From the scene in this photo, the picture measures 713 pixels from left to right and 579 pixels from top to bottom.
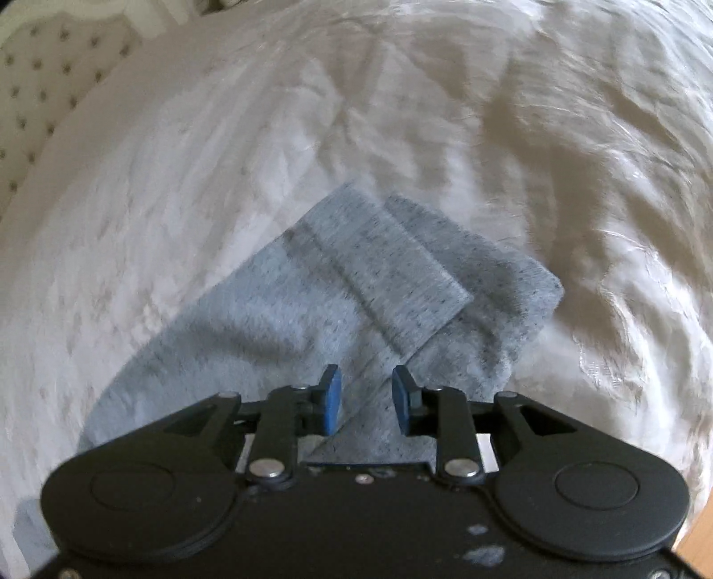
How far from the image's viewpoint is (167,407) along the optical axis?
0.16m

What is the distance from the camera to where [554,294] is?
0.464 ft

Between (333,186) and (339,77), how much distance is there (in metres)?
0.10

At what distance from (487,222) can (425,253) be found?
49 millimetres

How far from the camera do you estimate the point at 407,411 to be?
95 mm

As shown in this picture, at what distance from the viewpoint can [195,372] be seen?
0.547 ft

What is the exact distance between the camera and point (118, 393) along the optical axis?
0.16 m

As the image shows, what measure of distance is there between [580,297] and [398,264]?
9.7 centimetres

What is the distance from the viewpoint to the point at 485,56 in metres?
0.18

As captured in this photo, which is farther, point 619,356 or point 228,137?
point 228,137

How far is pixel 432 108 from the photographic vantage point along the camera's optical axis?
193 mm

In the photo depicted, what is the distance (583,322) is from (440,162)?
125 mm

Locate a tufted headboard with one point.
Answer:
[40,84]

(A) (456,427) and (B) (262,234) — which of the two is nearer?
(A) (456,427)

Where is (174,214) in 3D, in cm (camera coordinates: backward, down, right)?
(-26.7, -8.3, -17.6)

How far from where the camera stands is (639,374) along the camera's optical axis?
0.12m

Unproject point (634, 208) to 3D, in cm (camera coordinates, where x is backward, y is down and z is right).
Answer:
(-14.0, -5.6, 15.8)

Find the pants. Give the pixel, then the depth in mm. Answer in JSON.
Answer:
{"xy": [401, 285], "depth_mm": 151}

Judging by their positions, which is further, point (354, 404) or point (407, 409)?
point (354, 404)
